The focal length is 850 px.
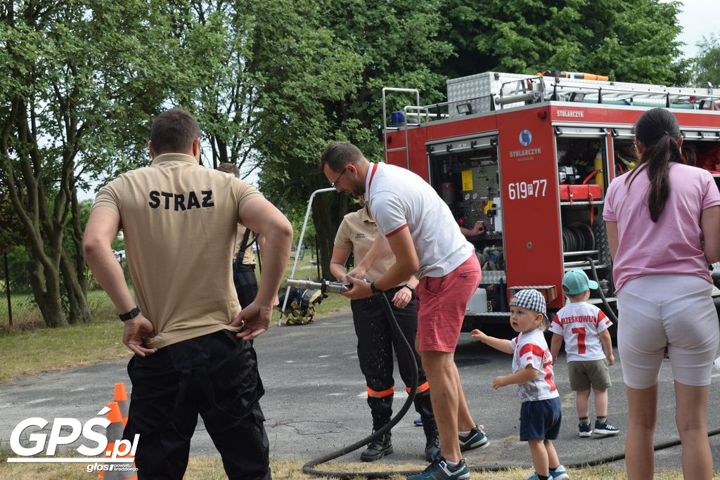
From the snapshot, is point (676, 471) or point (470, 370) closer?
point (676, 471)

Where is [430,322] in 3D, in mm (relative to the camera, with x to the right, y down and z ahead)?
(403, 473, 4859)

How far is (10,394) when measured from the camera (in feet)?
31.3

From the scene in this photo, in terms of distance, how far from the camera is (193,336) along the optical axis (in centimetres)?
352

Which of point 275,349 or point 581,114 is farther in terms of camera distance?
point 275,349

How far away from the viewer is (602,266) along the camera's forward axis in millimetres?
10016

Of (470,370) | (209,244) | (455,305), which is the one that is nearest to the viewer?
(209,244)

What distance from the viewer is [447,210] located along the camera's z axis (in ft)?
16.6

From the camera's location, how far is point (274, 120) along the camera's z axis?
2217 centimetres

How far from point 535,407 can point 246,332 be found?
72.2 inches

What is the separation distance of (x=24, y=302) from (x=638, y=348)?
21.5 metres

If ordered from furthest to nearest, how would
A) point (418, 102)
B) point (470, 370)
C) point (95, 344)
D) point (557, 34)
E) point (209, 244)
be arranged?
point (557, 34), point (95, 344), point (418, 102), point (470, 370), point (209, 244)

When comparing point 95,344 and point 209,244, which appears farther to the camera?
point 95,344

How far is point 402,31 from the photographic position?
25.0 meters

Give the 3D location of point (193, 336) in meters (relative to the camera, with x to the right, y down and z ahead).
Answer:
(-0.69, 0.40, 3.52)

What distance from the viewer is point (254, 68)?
22891 mm

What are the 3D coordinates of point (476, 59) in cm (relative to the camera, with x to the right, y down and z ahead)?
(374, -580, 2738)

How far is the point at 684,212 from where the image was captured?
3.81 meters

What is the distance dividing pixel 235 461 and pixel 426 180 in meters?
7.41

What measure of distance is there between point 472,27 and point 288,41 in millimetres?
7219

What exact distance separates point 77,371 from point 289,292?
5.32 m

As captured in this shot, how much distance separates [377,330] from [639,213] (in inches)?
97.9

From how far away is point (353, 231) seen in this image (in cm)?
635
